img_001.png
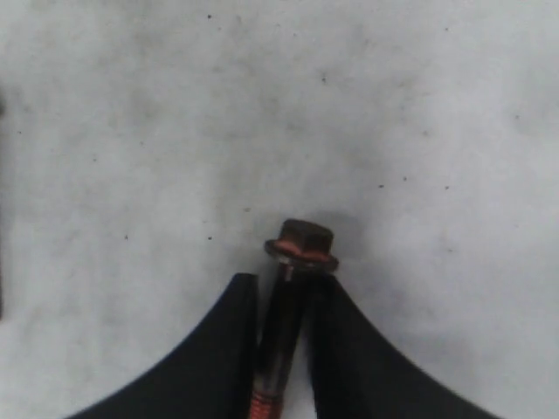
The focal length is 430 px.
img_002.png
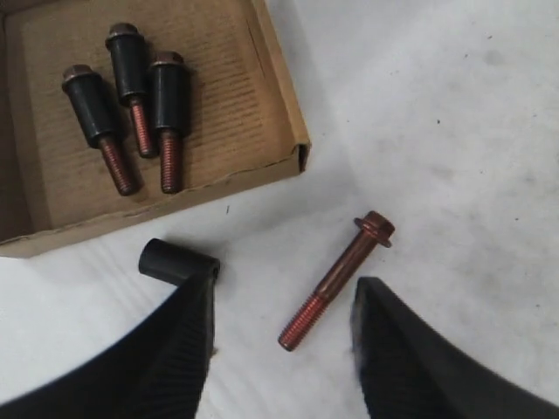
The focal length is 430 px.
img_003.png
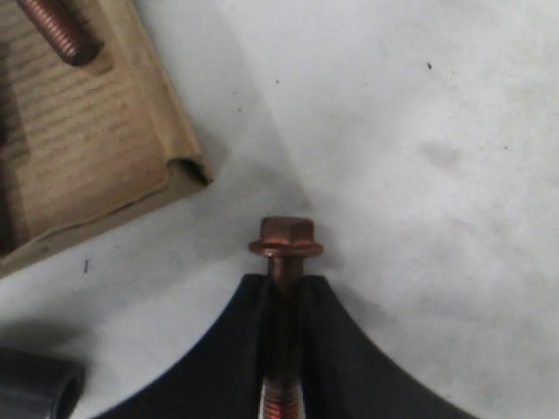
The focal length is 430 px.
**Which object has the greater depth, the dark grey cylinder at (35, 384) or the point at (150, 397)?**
dark grey cylinder at (35, 384)

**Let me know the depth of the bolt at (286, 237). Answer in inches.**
4.3

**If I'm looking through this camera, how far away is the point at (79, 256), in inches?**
5.0

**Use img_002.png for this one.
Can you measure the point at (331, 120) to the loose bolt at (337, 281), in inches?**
3.4

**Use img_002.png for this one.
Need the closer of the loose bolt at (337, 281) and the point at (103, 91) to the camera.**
loose bolt at (337, 281)

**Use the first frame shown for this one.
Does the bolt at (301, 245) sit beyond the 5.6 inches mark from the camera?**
No

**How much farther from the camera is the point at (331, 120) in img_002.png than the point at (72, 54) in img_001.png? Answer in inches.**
4.1

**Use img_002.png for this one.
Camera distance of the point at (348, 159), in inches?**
8.9

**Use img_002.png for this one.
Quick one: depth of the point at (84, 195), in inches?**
9.0

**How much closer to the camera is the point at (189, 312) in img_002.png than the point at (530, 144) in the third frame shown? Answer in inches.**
1.1

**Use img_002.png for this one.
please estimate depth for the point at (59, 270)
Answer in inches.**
8.7

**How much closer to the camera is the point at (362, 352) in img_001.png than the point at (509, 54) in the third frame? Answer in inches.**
2.1

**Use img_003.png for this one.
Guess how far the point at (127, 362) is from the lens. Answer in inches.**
4.9

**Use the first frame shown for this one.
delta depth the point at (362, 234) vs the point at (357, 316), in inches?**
1.1

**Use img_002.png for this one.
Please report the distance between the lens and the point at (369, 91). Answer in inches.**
9.3

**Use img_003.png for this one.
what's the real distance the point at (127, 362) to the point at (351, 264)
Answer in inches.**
2.8

